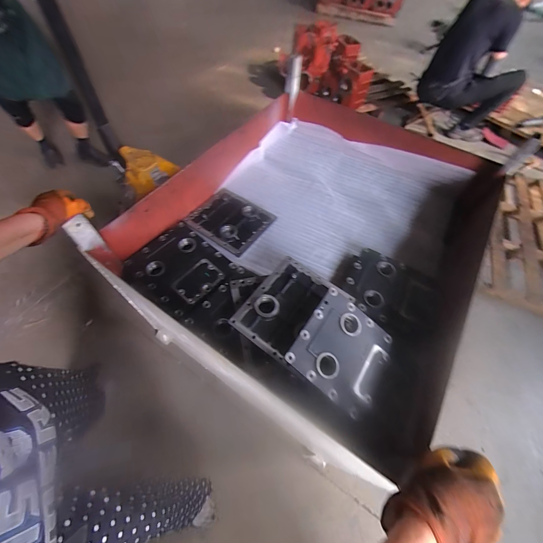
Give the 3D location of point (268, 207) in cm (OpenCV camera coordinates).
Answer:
(-1.3, -23.4, 96.8)

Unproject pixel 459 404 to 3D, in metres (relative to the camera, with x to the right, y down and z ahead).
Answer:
(0.824, 0.581, 1.207)

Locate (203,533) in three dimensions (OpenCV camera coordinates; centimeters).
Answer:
(-22.5, 86.1, 89.7)

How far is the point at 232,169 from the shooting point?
996 millimetres

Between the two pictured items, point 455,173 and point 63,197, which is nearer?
point 63,197

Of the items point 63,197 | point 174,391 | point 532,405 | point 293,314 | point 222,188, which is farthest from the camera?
point 532,405

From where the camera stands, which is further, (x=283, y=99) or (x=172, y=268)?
(x=283, y=99)

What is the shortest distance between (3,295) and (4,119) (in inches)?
40.82

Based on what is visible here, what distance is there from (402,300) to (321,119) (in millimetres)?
871

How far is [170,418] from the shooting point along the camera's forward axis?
1.070 metres

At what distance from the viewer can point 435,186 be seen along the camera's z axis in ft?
3.301

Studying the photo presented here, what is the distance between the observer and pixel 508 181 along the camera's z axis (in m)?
1.957

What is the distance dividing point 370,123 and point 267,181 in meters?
0.501

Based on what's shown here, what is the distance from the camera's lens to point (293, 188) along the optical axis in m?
1.007

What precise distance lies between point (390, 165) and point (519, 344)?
1.200 metres

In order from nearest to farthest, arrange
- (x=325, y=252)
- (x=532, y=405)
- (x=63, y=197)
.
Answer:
(x=63, y=197), (x=325, y=252), (x=532, y=405)

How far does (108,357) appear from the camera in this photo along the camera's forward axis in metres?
1.180

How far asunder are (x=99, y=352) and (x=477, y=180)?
1.627m

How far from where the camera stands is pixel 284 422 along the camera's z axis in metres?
1.016

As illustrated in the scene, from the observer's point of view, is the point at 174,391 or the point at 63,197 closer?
the point at 63,197

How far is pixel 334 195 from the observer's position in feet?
3.350

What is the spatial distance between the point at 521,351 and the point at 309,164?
1449mm

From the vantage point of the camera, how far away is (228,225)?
881mm
